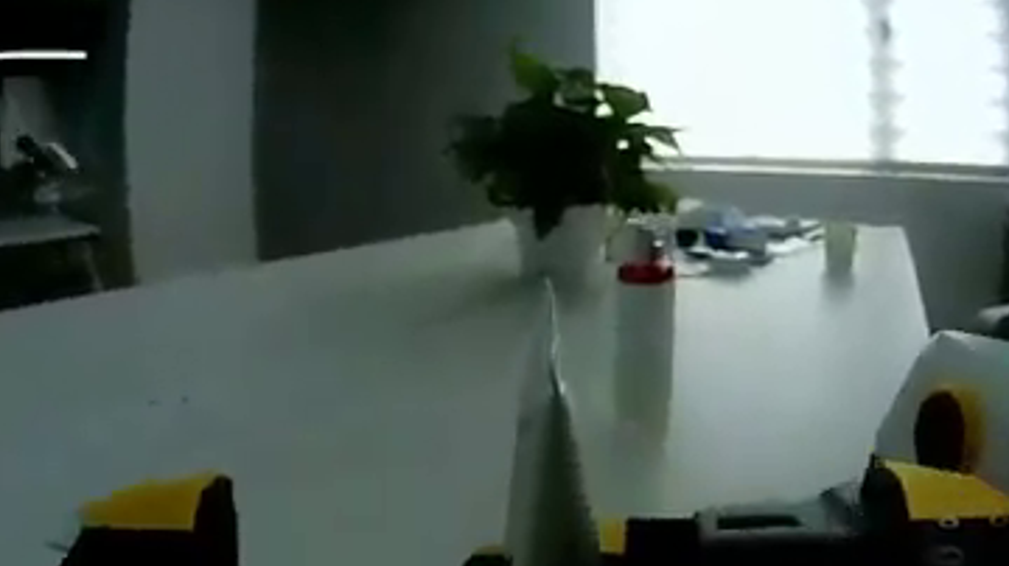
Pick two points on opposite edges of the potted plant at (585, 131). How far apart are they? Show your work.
Physical size ≈ 28.8 cm
Opposite edges: (497, 203), (637, 90)
Size in pixels = √((637 − 497)² + (203 − 90)²) = 180 px
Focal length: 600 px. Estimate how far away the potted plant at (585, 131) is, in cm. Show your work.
Distance from the camera = focal length × physical size ÷ size in pixels = 600 × 28.8 ÷ 180 = 96.0 cm
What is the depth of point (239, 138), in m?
2.69
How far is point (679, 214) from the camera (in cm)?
153.5
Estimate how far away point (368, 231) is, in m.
3.27
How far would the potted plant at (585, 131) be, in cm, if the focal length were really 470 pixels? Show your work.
Distance from the camera = focal length × physical size ÷ size in pixels = 470 × 28.8 ÷ 180 = 75.2 cm
